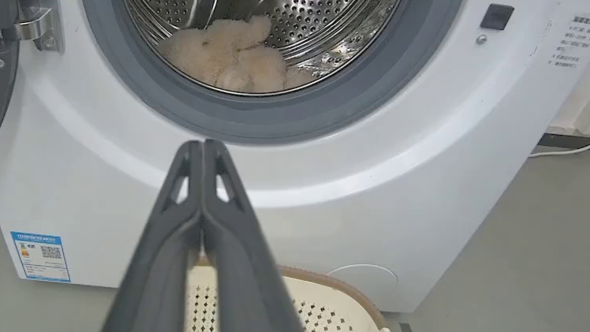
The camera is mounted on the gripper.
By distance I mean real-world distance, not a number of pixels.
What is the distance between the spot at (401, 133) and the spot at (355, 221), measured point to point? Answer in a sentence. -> Taking depth into account, the spot at (401, 133) and the spot at (355, 221) are 125 millimetres apart.
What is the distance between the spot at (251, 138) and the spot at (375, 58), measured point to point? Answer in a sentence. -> Taking depth into account, the spot at (251, 138) and the spot at (375, 58) are 159 millimetres apart.
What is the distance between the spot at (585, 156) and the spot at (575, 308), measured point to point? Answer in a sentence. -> Taking depth into account, the spot at (585, 156) and the spot at (575, 308) are 593 millimetres apart.
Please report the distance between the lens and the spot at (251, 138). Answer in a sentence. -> The estimated depth of the spot at (251, 138) from the camera is 430 millimetres.
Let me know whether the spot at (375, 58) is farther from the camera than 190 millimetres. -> yep
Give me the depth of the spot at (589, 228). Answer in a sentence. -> The distance between the camera and the spot at (589, 228) comes out to 968 millimetres.
